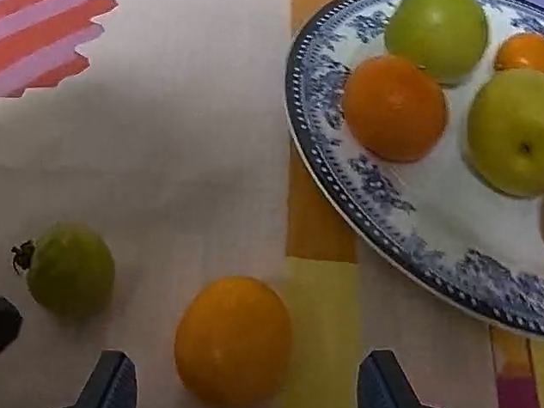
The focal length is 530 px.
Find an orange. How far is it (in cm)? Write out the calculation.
Pixel: (231, 349)
Edges: (176, 333), (290, 351)
Apparent size = √((290 − 176)² + (351 − 333)²) = 115 px
True size ≈ 3.1 cm
Depth = focal length × true size / apparent size = 530 × 3.1 / 115 = 14.3 cm
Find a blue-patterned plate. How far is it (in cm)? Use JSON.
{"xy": [470, 244], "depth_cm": 17.6}
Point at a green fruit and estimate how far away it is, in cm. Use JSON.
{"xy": [437, 27], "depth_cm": 20.6}
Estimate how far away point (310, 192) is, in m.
0.197
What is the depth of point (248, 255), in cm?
18.0
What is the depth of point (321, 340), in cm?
16.2
